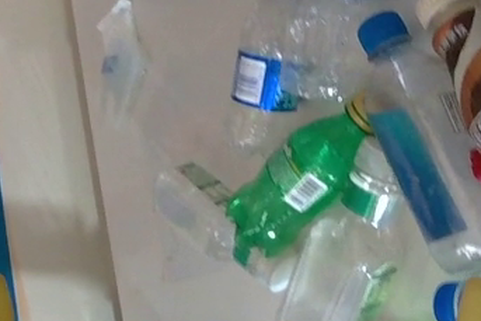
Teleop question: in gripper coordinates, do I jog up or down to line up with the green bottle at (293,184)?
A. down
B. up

A.

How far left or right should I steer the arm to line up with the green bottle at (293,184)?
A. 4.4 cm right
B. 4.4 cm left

A.

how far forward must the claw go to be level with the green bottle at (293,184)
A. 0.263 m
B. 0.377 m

A.

